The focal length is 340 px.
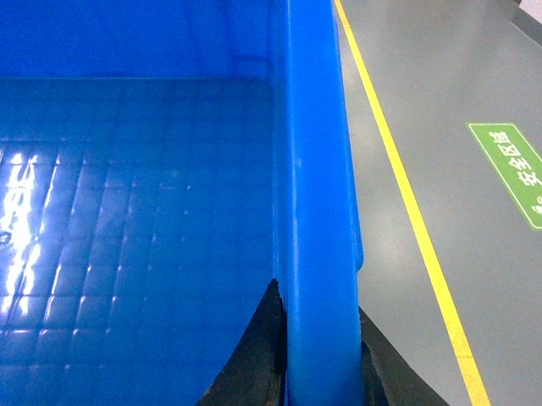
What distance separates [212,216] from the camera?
253 mm

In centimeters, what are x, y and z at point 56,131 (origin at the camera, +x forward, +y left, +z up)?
(27.9, 18.3, 6.5)

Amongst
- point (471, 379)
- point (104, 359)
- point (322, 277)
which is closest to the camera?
point (322, 277)

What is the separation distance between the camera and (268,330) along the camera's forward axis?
0.236 ft

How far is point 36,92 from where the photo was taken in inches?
11.66

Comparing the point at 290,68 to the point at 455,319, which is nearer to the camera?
the point at 290,68

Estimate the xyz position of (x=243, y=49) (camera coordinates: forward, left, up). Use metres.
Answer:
(0.271, 0.027, 0.129)

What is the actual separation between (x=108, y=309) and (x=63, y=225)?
0.075m

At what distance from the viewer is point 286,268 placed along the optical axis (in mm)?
81

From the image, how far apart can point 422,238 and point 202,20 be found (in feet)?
4.264

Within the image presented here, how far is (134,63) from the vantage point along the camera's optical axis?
0.940ft

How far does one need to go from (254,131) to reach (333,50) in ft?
0.599

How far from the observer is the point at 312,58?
3.86 inches

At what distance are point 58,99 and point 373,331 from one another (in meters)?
0.327

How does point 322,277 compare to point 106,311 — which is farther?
point 106,311

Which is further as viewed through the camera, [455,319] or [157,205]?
[455,319]

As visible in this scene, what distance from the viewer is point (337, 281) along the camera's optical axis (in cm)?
7.6

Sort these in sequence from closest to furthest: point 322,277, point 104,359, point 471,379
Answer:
1. point 322,277
2. point 104,359
3. point 471,379

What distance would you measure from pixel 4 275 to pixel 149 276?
4.03 inches

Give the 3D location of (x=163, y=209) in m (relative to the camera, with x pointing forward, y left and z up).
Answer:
(0.255, 0.086, 0.000)

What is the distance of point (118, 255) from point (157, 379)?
0.089 m

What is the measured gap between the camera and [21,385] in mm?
212

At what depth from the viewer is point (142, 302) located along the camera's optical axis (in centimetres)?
23.0
